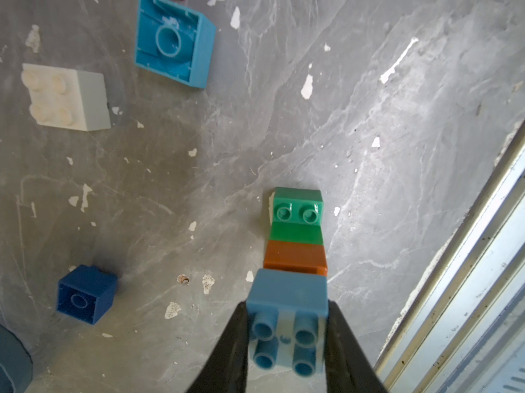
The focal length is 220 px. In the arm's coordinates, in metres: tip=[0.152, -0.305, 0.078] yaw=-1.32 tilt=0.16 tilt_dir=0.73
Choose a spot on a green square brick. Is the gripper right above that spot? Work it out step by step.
Green square brick: at (295, 235)
Going straight down, the gripper lands at: (282, 314)
Gap right in the image ~ 0.005 m
Gap up in the image ~ 0.015 m
Image right, in the arm's axes = (cos(yaw), sin(yaw)) = (cos(-1.32), sin(-1.32)) = (0.248, -0.969)
Image up, in the arm's axes = (-sin(yaw), cos(yaw)) = (0.969, 0.248)
Move = gap right * image right + gap up * image up = 0.005 * (0.248, -0.969) + 0.015 * (0.969, 0.248) = (0.016, -0.001) m
Target = tip + move = (0.152, -0.305) + (0.016, -0.001) = (0.168, -0.306) m
Length of the move = sqrt(0.016**2 + (-0.001)**2) = 0.016 m
Lined up (within 0.02 m)? 0.016 < 0.02, so yes
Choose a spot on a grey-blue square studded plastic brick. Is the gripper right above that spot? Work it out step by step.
Grey-blue square studded plastic brick: at (289, 293)
Going straight down, the gripper lands at: (282, 314)
Gap right in the image ~ 0.003 m
Gap up in the image ~ 0.014 m
Image right, in the arm's axes = (cos(yaw), sin(yaw)) = (cos(-1.32), sin(-1.32)) = (0.248, -0.969)
Image up, in the arm's axes = (-sin(yaw), cos(yaw)) = (0.969, 0.248)
Move = gap right * image right + gap up * image up = 0.003 * (0.248, -0.969) + 0.014 * (0.969, 0.248) = (0.014, 0.001) m
Target = tip + move = (0.152, -0.305) + (0.014, 0.001) = (0.166, -0.304) m
Length of the move = sqrt(0.014**2 + 0.001**2) = 0.014 m
Lined up (within 0.02 m)? 0.014 < 0.02, so yes
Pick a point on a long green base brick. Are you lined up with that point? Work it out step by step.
Long green base brick: at (295, 208)
Going straight down, the gripper lands at: (282, 314)
Gap right in the image ~ 0.005 m
Gap up in the image ~ 0.026 m
Image right, in the arm's axes = (cos(yaw), sin(yaw)) = (cos(-1.32), sin(-1.32)) = (0.248, -0.969)
Image up, in the arm's axes = (-sin(yaw), cos(yaw)) = (0.969, 0.248)
Move = gap right * image right + gap up * image up = 0.005 * (0.248, -0.969) + 0.026 * (0.969, 0.248) = (0.026, 0.002) m
Target = tip + move = (0.152, -0.305) + (0.026, 0.002) = (0.178, -0.303) m
Length of the move = sqrt(0.026**2 + 0.002**2) = 0.026 m
Lined up (within 0.02 m)? 0.026 >= 0.02, so no
